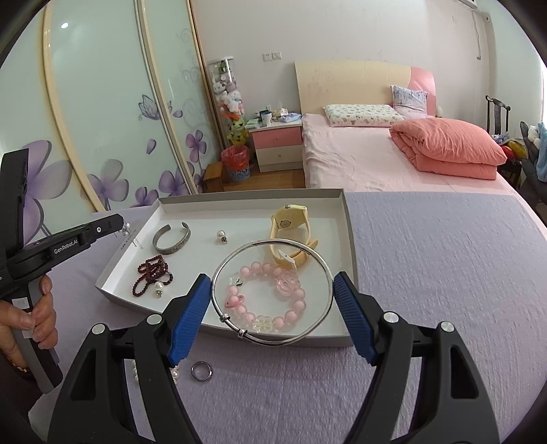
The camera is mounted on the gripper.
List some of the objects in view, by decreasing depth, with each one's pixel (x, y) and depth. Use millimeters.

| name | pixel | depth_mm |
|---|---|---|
| pink white nightstand | [278, 147] | 1817 |
| red trash bin | [235, 159] | 1797 |
| white tray | [219, 223] | 317 |
| silver ring | [177, 247] | 285 |
| yellow wristwatch | [289, 217] | 267 |
| dark red bead bracelet | [154, 268] | 258 |
| pearl earring | [159, 286] | 230 |
| pink bead bracelet | [287, 282] | 214 |

